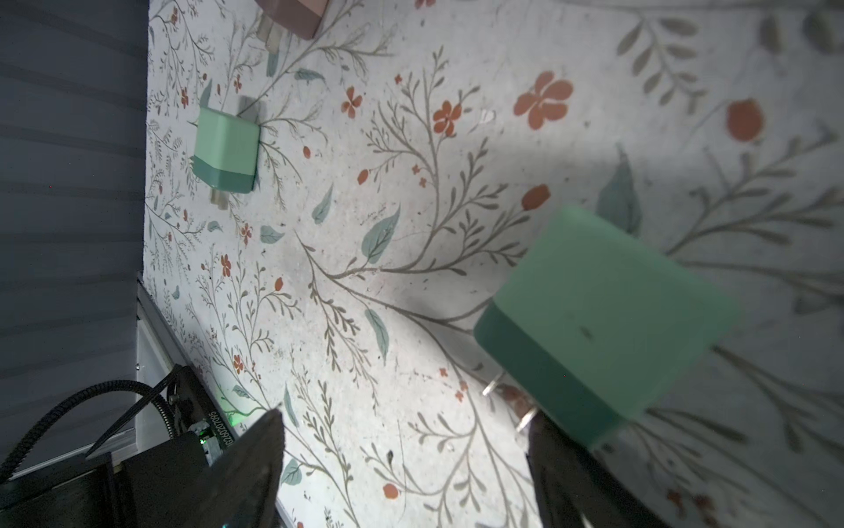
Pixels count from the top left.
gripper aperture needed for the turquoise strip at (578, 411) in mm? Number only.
11
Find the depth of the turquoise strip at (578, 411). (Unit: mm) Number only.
74
